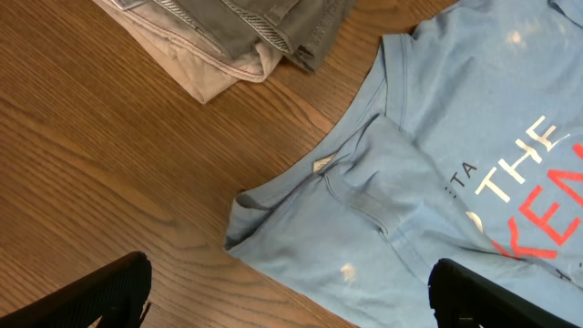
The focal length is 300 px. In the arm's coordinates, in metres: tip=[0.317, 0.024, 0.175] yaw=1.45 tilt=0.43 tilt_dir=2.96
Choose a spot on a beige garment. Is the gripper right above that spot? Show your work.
Beige garment: at (187, 55)
Spot straight below the gripper: (286, 195)
Offset right in the image ≈ -0.083 m
Offset up in the image ≈ 0.121 m
Image right, in the arm's axes = (cos(yaw), sin(yaw)) = (cos(1.45), sin(1.45)) = (0.121, 0.993)
Image up, in the arm's axes = (-sin(yaw), cos(yaw)) = (-0.993, 0.121)
Move = offset right × image right + offset up × image up = -0.083 × (0.121, 0.993) + 0.121 × (-0.993, 0.121) = (-0.130, -0.068) m
New position = tip + move = (0.317, 0.024) + (-0.130, -0.068) = (0.187, -0.044) m
Distance to move = √((-0.130)² + (-0.068)²) = 0.147 m
Lined up (within 0.02 m)? 0.147 ≥ 0.02, so no
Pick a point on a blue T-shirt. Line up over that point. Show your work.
Blue T-shirt: at (440, 177)
Spot straight below the gripper: (286, 195)
Offset right in the image ≈ 0.145 m
Offset up in the image ≈ 0.018 m
Image right, in the arm's axes = (cos(yaw), sin(yaw)) = (cos(1.45), sin(1.45)) = (0.121, 0.993)
Image up, in the arm's axes = (-sin(yaw), cos(yaw)) = (-0.993, 0.121)
Move = offset right × image right + offset up × image up = 0.145 × (0.121, 0.993) + 0.018 × (-0.993, 0.121) = (0.000, 0.146) m
New position = tip + move = (0.317, 0.024) + (0.000, 0.146) = (0.317, 0.170) m
Distance to move = √(0.000² + 0.146²) = 0.146 m
Lined up before moving (within 0.02 m)? 0.146 ≥ 0.02, so no
